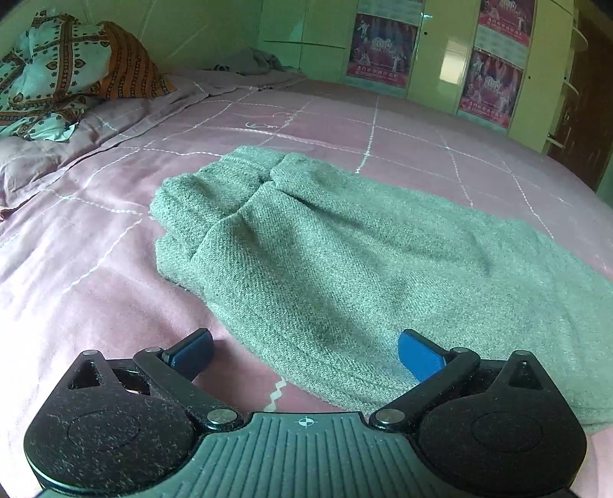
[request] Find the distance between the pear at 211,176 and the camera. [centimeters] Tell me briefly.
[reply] I can't tell, because I don't see any pear.
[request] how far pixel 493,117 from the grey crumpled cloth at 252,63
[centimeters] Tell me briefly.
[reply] Looks like 166.9 centimetres.
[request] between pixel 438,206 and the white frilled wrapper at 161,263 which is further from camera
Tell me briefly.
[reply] I can't answer that: there isn't a white frilled wrapper in the photo.
